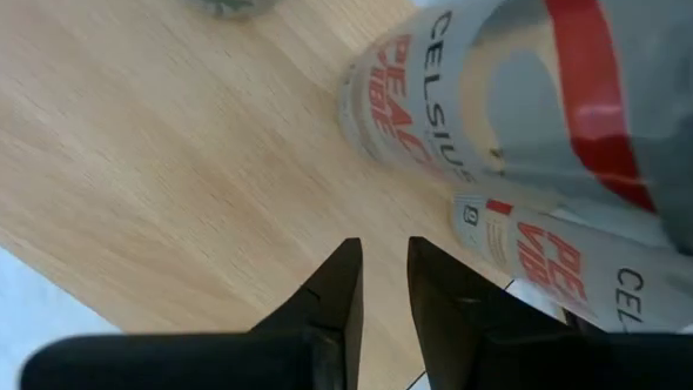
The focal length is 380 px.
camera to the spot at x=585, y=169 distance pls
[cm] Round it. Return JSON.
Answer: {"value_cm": 7}
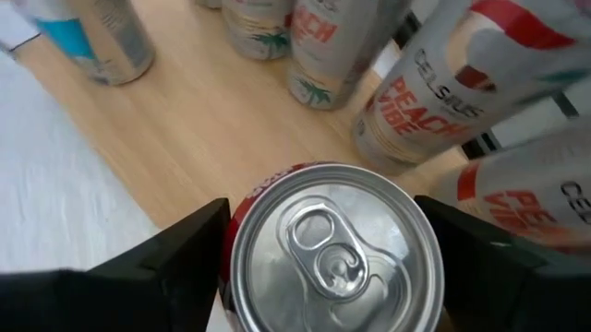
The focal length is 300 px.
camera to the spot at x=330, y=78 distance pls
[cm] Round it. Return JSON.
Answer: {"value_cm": 18}
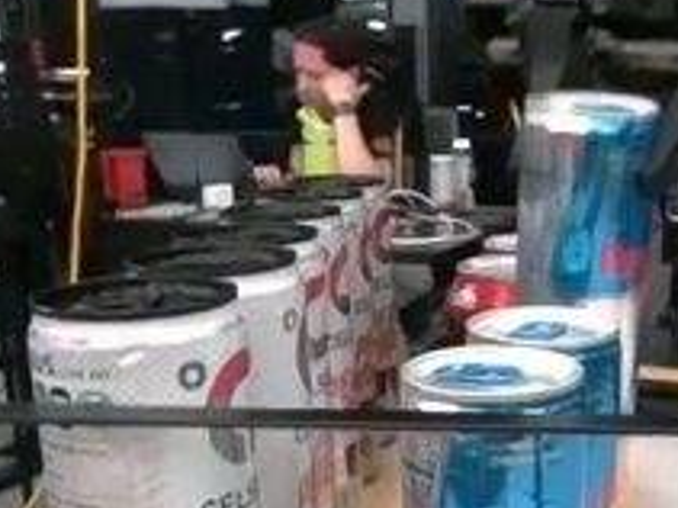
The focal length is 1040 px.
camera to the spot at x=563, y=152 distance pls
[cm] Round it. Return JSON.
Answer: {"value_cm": 37}
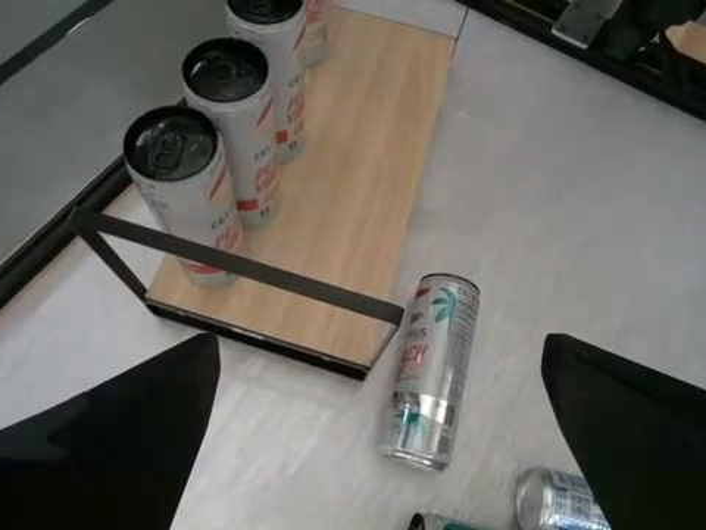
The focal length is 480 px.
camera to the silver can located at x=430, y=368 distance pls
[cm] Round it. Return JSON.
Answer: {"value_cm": 38}
